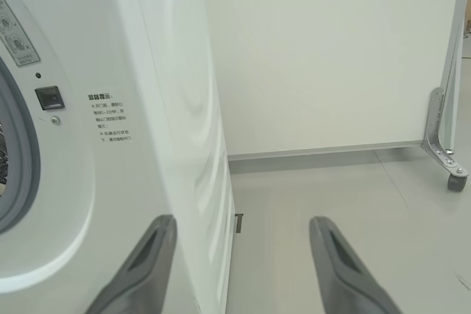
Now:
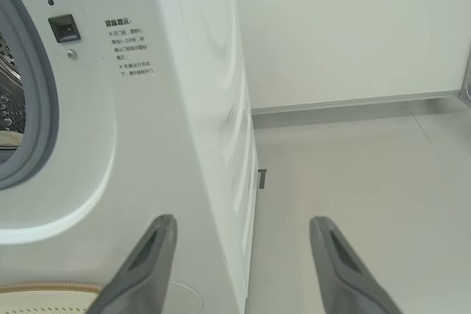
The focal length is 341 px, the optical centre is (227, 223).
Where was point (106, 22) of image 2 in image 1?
[89, 96]
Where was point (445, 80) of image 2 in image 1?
[407, 130]
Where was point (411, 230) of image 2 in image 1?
[381, 274]
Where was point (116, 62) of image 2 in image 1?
[97, 130]
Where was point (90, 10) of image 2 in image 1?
[75, 84]
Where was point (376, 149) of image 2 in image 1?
[347, 194]
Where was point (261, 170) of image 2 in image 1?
[237, 214]
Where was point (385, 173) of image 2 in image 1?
[356, 218]
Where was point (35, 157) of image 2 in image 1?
[14, 211]
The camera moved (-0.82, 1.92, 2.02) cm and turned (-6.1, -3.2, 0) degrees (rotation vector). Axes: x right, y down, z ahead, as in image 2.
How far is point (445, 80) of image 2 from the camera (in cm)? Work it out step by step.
Match in image 1: (407, 130)
Lens distortion: too large to triangulate
Depth by eye ≈ 93.6 cm
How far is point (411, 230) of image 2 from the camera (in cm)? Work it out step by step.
Match in image 1: (381, 274)
Lens distortion: small
With the camera's turn undone = (381, 274) rotated by (6.1, 3.2, 0) degrees = (403, 238)
Shift in x = 403 - 411 = -8 px, too small to triangulate
Depth by eye ≈ 69.4 cm
